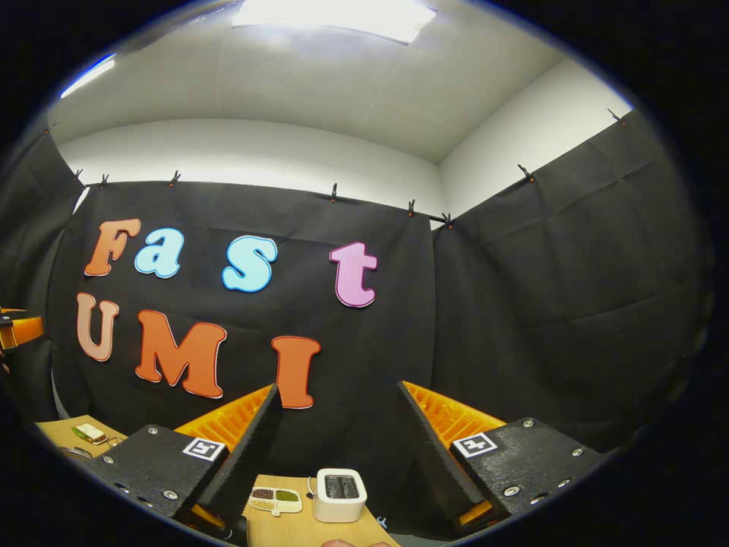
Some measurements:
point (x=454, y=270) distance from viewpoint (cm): 87.1
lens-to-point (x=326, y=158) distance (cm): 166.5
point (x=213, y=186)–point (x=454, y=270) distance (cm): 103.0
